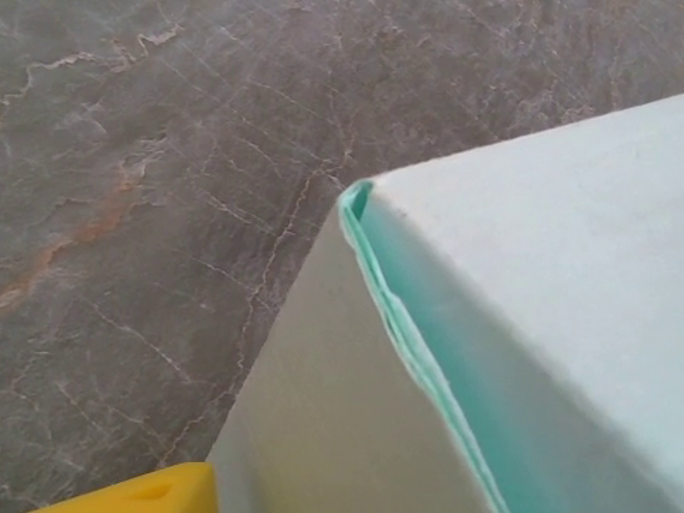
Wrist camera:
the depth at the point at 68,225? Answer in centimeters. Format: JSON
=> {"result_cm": 13.7}
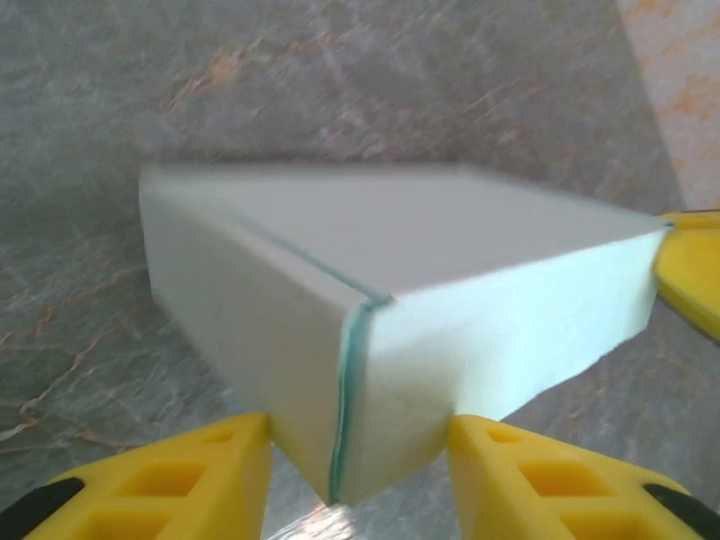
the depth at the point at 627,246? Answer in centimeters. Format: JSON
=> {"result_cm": 12.9}
